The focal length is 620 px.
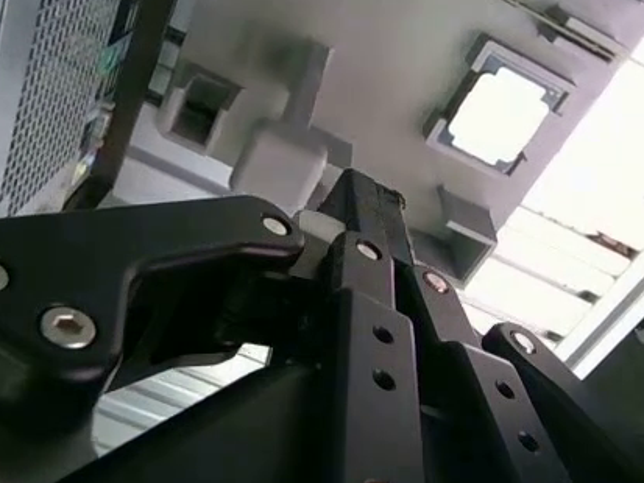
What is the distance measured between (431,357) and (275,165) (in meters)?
0.129

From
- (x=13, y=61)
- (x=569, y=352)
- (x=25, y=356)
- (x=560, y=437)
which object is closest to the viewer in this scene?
(x=25, y=356)

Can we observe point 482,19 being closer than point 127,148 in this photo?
Yes

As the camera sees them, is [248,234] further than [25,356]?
Yes

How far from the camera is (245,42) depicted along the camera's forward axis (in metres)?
0.336

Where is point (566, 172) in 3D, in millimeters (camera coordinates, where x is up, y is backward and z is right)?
(42, -370, 147)

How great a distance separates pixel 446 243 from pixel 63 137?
9.07 inches

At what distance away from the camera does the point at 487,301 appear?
0.424 m

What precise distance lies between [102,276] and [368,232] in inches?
2.60

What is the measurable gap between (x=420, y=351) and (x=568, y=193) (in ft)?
0.996

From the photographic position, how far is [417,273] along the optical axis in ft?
0.411

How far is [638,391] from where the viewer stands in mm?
1510

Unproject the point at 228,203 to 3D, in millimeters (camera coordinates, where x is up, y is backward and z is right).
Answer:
(7, -112, -17)

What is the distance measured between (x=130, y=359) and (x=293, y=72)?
27.0 cm

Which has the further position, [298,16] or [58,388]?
[298,16]

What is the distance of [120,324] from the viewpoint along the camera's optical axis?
0.075m

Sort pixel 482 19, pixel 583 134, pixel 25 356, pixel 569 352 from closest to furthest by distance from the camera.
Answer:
1. pixel 25 356
2. pixel 482 19
3. pixel 583 134
4. pixel 569 352

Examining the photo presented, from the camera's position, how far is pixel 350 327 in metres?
0.090

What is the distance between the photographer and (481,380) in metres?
0.092

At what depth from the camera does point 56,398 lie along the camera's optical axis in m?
0.067

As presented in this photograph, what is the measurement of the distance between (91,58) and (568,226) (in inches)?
11.54

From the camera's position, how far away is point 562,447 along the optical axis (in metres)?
0.101

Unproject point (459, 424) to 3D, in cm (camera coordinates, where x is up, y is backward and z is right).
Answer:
(-2.7, -9.1, 2.0)
